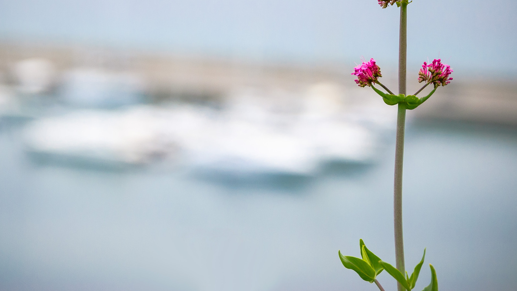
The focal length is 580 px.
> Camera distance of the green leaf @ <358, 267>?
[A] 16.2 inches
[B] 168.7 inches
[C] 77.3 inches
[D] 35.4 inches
[A]
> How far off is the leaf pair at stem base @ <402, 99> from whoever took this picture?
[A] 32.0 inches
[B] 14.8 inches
[B]
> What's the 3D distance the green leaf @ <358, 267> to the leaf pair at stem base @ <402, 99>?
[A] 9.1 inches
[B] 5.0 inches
[B]
